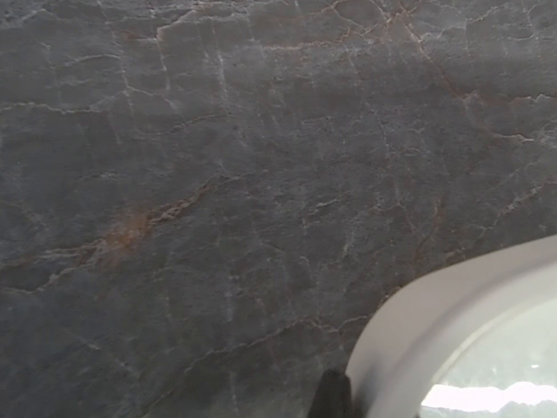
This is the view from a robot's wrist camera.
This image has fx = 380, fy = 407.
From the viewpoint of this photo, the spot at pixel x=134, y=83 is 158 mm away.
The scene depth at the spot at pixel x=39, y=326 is 145 mm.
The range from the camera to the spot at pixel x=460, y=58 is 176 mm.
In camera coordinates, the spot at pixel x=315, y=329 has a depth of 153 mm.
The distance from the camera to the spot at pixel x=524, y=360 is 145 mm.
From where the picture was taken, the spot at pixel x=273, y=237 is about 156 mm away.
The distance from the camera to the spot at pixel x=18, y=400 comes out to 142 mm.
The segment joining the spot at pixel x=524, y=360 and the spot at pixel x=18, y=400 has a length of 177 mm.
